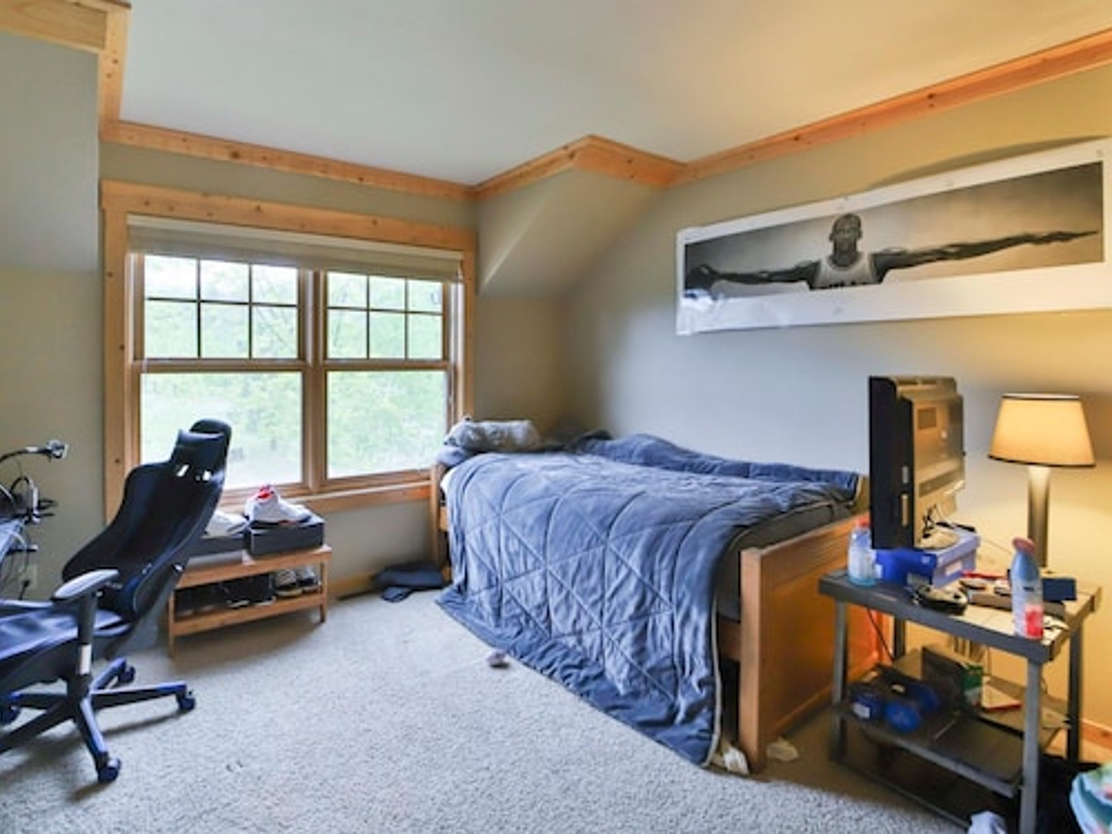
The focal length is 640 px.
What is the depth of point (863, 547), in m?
1.948
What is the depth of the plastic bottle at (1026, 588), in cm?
162.2
